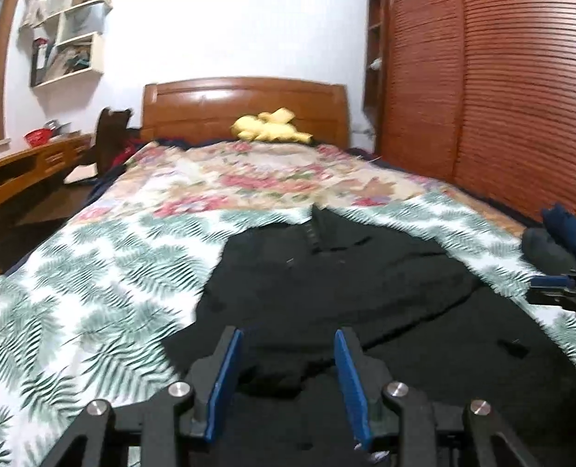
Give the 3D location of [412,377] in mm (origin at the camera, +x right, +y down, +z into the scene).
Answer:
(125, 140, 236)

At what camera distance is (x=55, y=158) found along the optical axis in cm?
120.3

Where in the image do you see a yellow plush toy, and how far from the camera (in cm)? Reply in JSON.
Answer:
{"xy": [270, 127], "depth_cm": 173.8}

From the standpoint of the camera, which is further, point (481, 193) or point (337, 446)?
point (481, 193)

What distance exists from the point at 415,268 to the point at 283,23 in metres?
2.075

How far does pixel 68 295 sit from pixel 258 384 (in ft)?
1.138

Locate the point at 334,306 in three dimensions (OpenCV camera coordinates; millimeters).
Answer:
(62, 97, 365)

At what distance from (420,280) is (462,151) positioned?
38.77 inches

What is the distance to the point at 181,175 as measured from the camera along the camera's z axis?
45.39 inches

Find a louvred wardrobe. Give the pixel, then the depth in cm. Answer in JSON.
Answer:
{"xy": [501, 92], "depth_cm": 79.4}

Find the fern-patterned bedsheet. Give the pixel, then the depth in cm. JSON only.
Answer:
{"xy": [84, 287], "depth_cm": 36.9}

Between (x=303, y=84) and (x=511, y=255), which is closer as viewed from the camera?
(x=511, y=255)

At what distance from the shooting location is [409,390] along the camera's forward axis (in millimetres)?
69

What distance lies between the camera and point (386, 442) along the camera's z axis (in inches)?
2.27

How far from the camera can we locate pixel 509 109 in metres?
0.777

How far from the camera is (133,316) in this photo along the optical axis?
0.318 meters

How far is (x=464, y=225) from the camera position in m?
0.662

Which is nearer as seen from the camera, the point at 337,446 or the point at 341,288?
the point at 337,446

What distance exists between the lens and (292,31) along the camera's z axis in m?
1.746

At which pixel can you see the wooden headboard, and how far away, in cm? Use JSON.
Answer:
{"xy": [246, 102], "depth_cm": 180.5}

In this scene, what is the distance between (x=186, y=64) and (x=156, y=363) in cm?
205.2

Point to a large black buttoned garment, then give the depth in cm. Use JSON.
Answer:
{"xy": [339, 278], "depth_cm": 43.7}
